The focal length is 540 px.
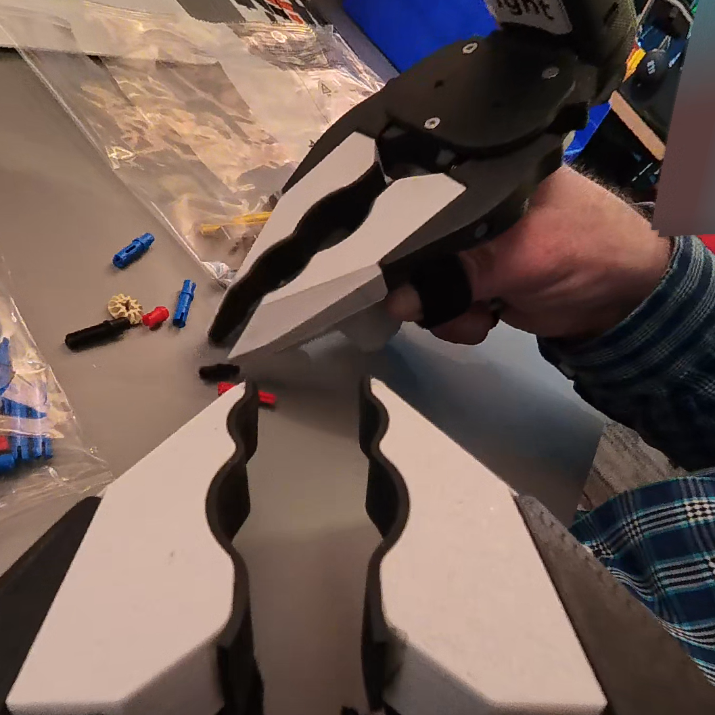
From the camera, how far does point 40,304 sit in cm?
17.9

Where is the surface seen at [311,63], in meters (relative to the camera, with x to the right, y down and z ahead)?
(-0.035, -0.185, 0.393)

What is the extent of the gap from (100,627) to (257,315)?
0.481 feet

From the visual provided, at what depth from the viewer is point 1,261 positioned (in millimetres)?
181

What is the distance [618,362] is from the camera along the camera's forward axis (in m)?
0.288

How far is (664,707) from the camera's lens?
0.195ft

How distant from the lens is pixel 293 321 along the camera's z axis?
201mm

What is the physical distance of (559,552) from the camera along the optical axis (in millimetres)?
81

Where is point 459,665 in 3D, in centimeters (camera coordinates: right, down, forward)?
(1.2, 3.8, 6.2)

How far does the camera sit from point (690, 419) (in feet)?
1.018

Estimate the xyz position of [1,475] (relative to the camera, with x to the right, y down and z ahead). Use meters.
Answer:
(-0.098, 0.033, 0.136)

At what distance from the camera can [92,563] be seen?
7.3cm

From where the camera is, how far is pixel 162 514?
8.4cm
